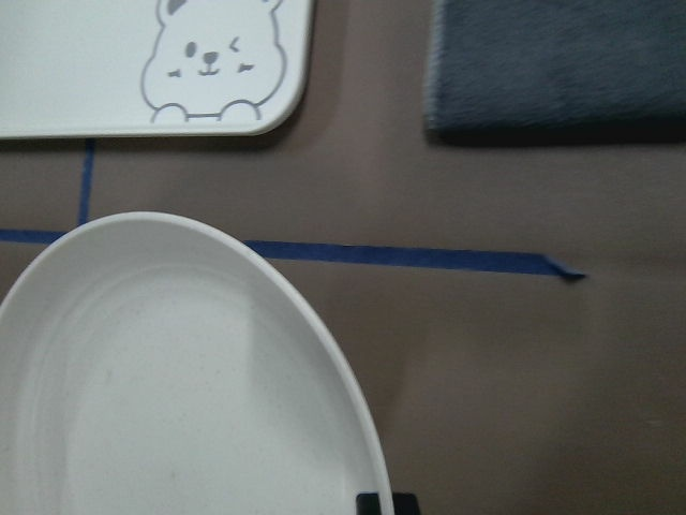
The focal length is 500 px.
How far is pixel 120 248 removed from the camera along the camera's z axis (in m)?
0.194

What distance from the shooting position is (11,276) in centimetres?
37.1

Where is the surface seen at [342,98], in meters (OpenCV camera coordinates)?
(-0.001, -0.087, 0.275)

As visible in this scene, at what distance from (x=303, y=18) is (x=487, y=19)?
0.347ft

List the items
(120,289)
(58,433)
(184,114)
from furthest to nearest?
(184,114), (58,433), (120,289)

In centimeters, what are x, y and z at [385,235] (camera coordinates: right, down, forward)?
(2.1, -1.1, 26.0)

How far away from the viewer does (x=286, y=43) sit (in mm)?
288

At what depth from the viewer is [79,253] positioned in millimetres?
196

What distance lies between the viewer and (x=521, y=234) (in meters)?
0.233

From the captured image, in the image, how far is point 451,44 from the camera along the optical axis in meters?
0.243

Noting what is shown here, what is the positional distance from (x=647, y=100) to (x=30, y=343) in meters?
0.287

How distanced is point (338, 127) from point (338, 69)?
0.109ft

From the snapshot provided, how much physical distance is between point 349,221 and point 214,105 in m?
0.117

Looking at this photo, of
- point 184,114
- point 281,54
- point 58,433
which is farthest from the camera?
point 184,114

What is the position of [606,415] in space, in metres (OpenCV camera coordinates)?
(0.114, 0.069, 0.215)

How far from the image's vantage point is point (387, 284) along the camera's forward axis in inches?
10.13

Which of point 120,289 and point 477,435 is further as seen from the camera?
point 477,435

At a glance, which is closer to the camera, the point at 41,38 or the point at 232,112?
the point at 232,112

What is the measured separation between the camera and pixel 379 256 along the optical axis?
26.0 centimetres

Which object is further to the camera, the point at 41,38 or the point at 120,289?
the point at 41,38

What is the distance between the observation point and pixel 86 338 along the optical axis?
0.709 feet

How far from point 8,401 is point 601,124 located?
29.2 centimetres

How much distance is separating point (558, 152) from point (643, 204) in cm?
4.2
